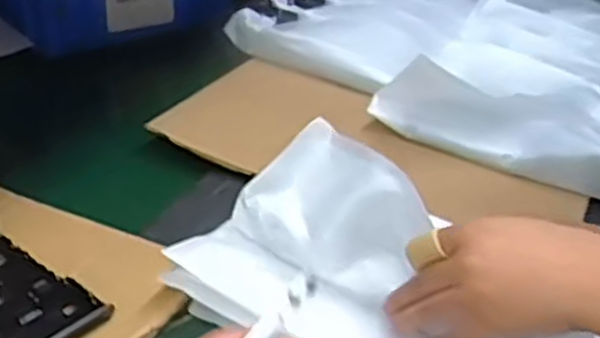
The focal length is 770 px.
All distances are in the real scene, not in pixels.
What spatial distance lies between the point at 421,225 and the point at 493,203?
0.907 feet

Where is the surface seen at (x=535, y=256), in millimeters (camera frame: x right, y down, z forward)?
(126, 47, 454)

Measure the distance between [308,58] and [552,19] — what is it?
362 millimetres

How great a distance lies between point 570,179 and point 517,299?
33.4cm

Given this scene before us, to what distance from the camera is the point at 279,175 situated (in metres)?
0.59

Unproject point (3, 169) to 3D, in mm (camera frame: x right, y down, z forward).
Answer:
(-350, 1, 878)

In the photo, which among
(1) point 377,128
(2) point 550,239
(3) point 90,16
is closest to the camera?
(2) point 550,239

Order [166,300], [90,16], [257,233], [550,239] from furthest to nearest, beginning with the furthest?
1. [90,16]
2. [257,233]
3. [166,300]
4. [550,239]

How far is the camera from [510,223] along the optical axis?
1.557ft

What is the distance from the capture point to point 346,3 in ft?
3.39

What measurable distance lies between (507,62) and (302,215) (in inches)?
17.53

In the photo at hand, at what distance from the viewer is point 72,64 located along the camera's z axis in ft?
3.08

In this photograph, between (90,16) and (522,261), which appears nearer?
(522,261)

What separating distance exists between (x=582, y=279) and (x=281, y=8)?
2.081 feet

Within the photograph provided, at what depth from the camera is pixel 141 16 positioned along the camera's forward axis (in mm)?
988

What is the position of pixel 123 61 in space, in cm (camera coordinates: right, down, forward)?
(-22.5, -13.7, 96.8)

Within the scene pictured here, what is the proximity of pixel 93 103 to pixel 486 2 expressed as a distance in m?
0.55

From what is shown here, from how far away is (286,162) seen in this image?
0.59 m

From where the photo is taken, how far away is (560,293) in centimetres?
44.9

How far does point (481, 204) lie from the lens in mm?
800

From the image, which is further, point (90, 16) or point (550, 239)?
point (90, 16)

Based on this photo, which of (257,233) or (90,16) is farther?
(90,16)

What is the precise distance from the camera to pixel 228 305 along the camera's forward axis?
51.3cm
